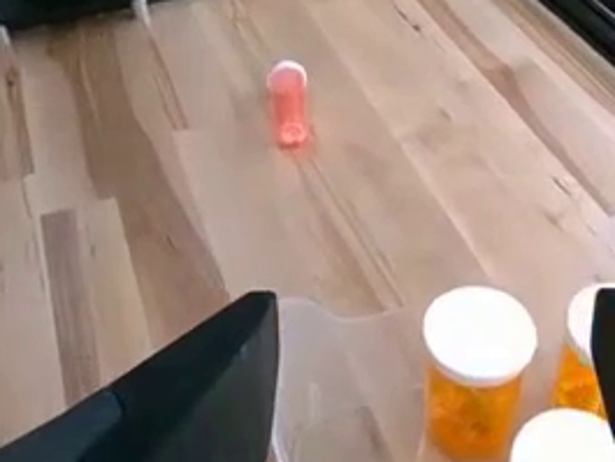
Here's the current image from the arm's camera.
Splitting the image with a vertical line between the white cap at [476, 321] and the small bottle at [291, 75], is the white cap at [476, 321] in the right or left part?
right
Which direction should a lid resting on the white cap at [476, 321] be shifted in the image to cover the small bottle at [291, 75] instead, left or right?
left
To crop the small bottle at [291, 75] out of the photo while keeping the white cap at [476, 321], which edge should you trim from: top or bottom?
top
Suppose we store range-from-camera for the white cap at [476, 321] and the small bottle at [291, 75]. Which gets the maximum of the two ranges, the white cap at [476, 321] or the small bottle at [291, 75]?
the small bottle
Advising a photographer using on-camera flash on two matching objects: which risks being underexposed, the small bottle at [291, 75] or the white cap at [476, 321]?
the small bottle
